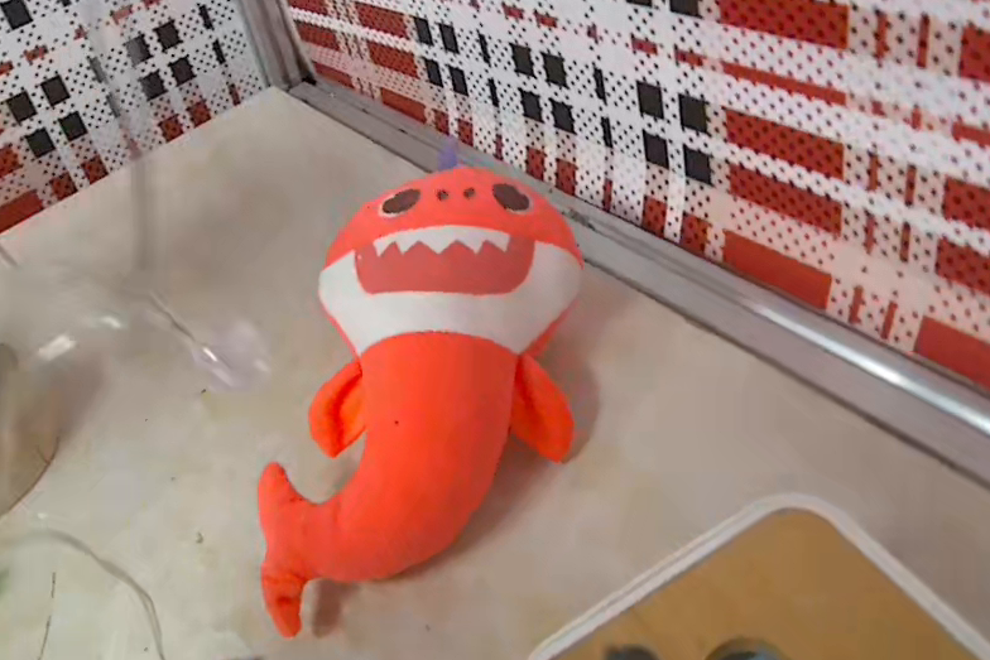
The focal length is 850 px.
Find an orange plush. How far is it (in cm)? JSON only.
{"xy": [451, 278], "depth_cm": 38.5}
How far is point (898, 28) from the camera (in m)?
0.361
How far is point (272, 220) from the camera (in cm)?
62.9
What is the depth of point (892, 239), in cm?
42.1
